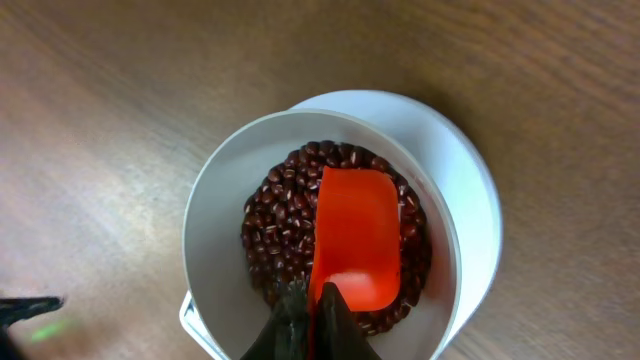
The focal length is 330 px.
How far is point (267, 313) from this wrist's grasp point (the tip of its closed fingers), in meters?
0.08

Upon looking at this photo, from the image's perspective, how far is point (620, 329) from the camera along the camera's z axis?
15.9 centimetres

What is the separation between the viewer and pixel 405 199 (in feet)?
0.47

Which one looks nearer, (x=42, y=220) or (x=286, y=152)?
(x=286, y=152)

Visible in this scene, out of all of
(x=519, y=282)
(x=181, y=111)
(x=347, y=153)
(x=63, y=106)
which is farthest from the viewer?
(x=63, y=106)

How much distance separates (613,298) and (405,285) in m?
0.11

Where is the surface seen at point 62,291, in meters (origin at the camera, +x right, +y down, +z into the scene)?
(-0.256, 0.113, 0.323)

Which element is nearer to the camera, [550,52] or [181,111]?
[550,52]

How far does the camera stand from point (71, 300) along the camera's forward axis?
31.8 cm

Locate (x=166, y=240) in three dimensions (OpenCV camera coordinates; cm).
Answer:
(-12.5, 5.1, 26.8)

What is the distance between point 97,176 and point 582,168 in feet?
1.19

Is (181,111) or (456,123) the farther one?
(181,111)

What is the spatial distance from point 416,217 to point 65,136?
339mm

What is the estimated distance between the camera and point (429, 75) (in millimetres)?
187

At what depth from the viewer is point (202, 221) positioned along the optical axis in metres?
0.15

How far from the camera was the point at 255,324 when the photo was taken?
15.5 centimetres

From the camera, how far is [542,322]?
17.1 centimetres

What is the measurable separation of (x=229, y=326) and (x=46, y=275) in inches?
11.99

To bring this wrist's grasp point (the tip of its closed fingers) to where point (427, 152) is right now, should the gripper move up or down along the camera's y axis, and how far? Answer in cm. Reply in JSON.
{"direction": "up", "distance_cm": 4.7}

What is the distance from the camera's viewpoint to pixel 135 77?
0.27 m

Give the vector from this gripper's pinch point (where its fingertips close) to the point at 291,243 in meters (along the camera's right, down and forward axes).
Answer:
(-0.013, -0.002, 0.069)

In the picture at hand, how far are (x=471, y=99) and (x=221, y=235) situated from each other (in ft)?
0.50

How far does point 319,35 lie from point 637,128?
0.18 metres

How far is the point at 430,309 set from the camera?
12.9 centimetres

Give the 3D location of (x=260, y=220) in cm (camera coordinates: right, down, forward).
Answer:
(-2.9, 2.1, 16.8)

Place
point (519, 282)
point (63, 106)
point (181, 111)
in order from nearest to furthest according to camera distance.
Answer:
point (519, 282), point (181, 111), point (63, 106)

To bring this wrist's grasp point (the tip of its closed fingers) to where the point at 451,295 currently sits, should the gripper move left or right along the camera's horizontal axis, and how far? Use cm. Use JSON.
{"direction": "right", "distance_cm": 4.8}
